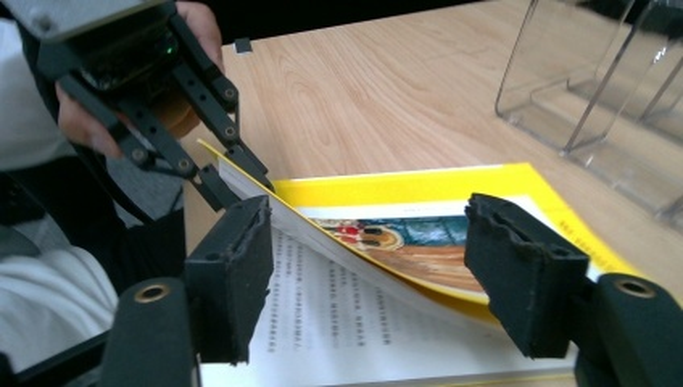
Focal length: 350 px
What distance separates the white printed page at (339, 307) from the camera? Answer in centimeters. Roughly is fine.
approximately 20 cm
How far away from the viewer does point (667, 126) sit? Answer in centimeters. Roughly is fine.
approximately 31 cm
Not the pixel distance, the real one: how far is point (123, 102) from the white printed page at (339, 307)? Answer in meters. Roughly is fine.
approximately 0.16 m
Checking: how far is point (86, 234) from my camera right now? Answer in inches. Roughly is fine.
approximately 13 in
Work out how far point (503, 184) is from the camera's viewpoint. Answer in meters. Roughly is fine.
approximately 0.27 m
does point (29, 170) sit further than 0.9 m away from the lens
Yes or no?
no
